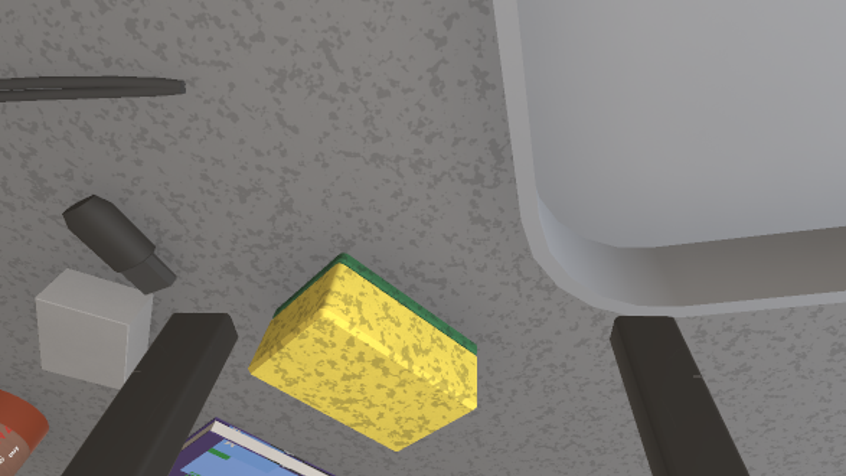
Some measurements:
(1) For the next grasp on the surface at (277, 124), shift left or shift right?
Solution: left
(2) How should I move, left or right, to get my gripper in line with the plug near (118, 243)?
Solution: Looks like left.
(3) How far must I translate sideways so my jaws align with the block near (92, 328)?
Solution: For the block near (92, 328): 155 millimetres left.
